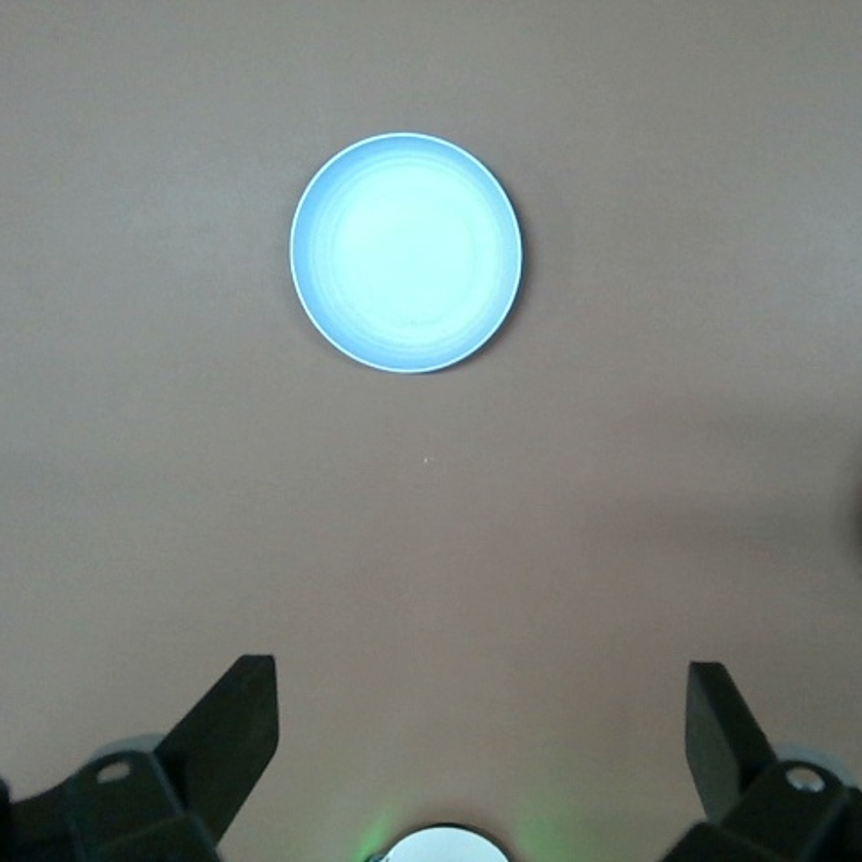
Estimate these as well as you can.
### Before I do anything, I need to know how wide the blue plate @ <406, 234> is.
About 19.8 centimetres.

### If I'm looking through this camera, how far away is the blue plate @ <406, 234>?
About 60.7 centimetres.

